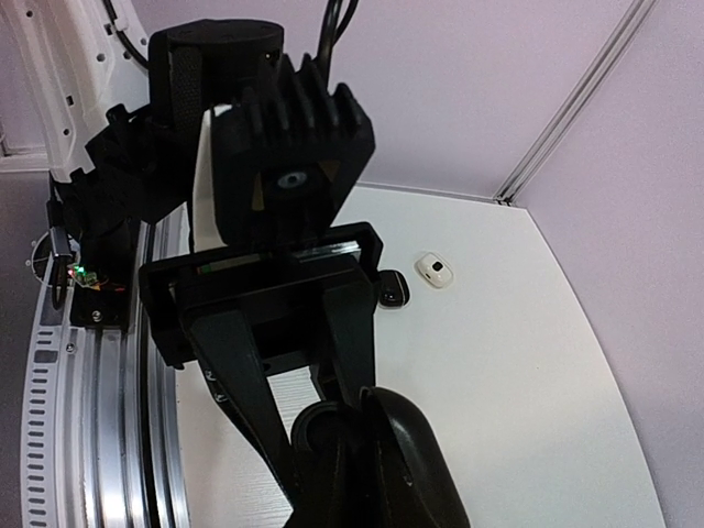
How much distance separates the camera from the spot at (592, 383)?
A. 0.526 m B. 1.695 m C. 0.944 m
A. 0.526 m

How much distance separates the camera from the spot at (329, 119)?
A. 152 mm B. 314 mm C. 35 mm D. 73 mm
D. 73 mm

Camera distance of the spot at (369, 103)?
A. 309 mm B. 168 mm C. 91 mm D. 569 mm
D. 569 mm

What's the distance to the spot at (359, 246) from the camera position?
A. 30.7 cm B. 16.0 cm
B. 16.0 cm

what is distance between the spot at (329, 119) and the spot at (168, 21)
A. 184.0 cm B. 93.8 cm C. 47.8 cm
C. 47.8 cm

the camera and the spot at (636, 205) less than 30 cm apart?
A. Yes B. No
B. No

